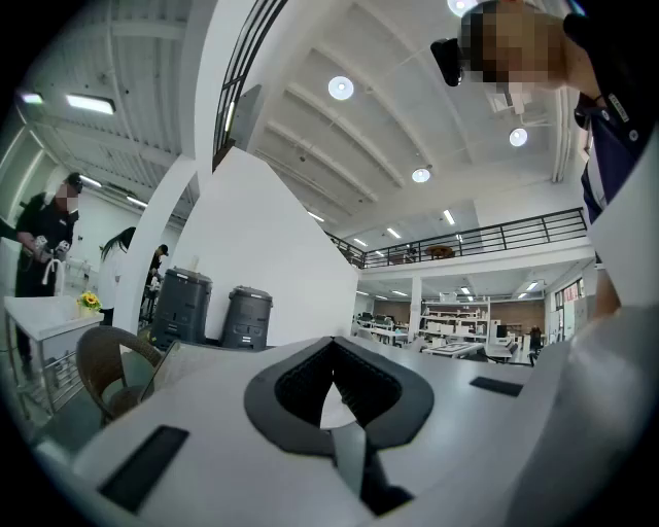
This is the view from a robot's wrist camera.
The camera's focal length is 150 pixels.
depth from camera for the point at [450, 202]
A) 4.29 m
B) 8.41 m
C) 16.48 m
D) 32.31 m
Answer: A
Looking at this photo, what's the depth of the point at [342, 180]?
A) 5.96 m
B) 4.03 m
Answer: A
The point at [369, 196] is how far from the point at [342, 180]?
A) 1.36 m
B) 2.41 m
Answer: A
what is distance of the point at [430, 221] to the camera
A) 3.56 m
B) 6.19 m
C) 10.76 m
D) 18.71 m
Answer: B
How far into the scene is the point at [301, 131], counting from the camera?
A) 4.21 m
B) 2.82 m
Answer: A
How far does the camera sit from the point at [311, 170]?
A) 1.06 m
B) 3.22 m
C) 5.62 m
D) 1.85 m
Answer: C
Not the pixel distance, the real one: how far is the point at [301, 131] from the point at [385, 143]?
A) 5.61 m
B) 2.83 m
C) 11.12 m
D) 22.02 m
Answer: B
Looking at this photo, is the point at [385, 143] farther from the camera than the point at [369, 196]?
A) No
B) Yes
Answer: A
